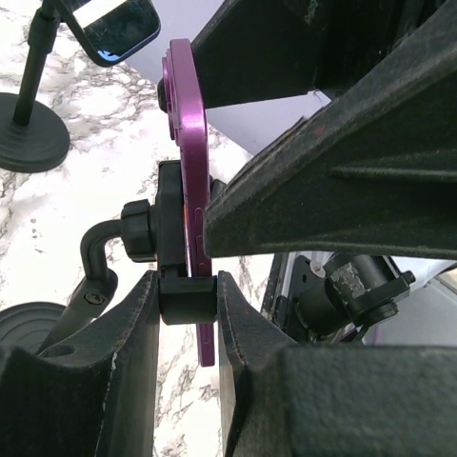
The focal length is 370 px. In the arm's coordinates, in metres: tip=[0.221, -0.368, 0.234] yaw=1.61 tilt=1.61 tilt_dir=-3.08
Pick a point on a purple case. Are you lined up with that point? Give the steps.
Purple case: at (183, 95)
Spot straight below the gripper: (64, 421)
Error right in the picture ≈ -0.033 m (as if seen from straight overhead; perspective puts the point's pixel right of the landing spot)
Error up in the picture ≈ 0.016 m
Picture right, in the arm's axes = (cos(yaw), sin(yaw)) = (cos(1.61), sin(1.61)) = (-0.039, 0.999)
Picture up, in the arm's axes = (-sin(yaw), cos(yaw)) = (-0.999, -0.039)
Move = error right × picture right + error up × picture up = -0.033 × (-0.039, 0.999) + 0.016 × (-0.999, -0.039) = (-0.015, -0.034) m
New position = tip + move = (0.221, -0.368) + (-0.015, -0.034) = (0.206, -0.402) m
Distance to move = √((-0.015)² + (-0.034)²) = 0.037 m
Lined up (within 0.02 m)? 0.037 ≥ 0.02, so no
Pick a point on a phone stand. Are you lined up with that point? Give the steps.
Phone stand: at (9, 129)
Spot straight below the gripper: (64, 421)
Error right in the picture ≈ -0.135 m
Error up in the picture ≈ 0.269 m
Picture right, in the arm's axes = (cos(yaw), sin(yaw)) = (cos(1.61), sin(1.61)) = (-0.039, 0.999)
Picture up, in the arm's axes = (-sin(yaw), cos(yaw)) = (-0.999, -0.039)
Move = error right × picture right + error up × picture up = -0.135 × (-0.039, 0.999) + 0.269 × (-0.999, -0.039) = (-0.263, -0.145) m
New position = tip + move = (0.221, -0.368) + (-0.263, -0.145) = (-0.042, -0.513) m
Distance to move = √((-0.263)² + (-0.145)²) = 0.300 m
Lined up (within 0.02 m)? 0.300 ≥ 0.02, so no
